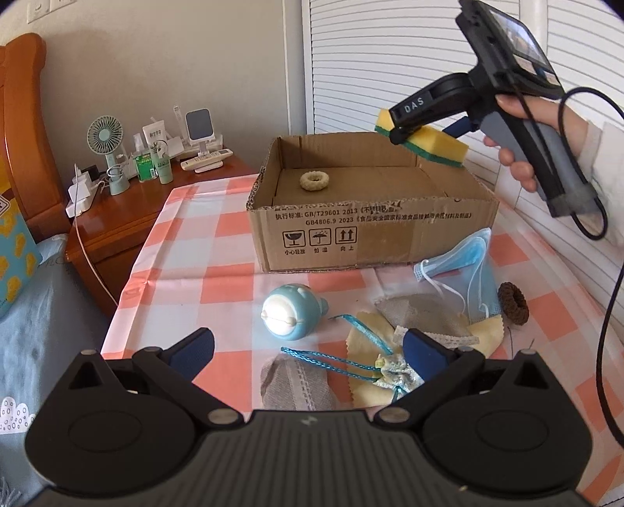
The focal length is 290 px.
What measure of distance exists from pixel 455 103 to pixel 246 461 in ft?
0.845

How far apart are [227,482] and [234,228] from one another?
0.351 m

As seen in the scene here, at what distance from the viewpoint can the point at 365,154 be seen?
461 mm

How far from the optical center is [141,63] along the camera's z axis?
61.0 cm

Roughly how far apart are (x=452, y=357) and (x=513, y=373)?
1.08 inches

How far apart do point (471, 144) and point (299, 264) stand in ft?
1.501

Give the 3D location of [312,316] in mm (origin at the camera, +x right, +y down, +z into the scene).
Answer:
(2, 41, 220)

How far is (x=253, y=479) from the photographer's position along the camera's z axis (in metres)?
0.040

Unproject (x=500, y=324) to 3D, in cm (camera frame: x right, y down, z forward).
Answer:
(16.6, 5.4, 20.9)

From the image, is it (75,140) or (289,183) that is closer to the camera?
(289,183)

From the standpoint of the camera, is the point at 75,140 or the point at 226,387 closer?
the point at 226,387

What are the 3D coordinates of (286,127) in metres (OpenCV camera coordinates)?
(-0.086, -0.500, 1.000)

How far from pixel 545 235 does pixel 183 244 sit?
1.868ft

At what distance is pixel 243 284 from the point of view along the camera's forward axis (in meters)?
0.291

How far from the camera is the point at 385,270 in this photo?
0.297 meters

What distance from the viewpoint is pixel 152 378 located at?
7.1 centimetres

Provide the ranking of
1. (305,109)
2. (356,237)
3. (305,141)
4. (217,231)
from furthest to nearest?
(305,109) > (305,141) > (217,231) > (356,237)

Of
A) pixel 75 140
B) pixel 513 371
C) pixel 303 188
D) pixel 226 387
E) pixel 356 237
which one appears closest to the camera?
pixel 513 371

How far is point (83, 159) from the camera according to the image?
2.192 ft

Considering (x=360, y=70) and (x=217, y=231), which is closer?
(x=217, y=231)

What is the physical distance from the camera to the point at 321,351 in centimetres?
23.1

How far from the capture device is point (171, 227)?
1.231ft

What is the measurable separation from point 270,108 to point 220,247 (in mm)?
790
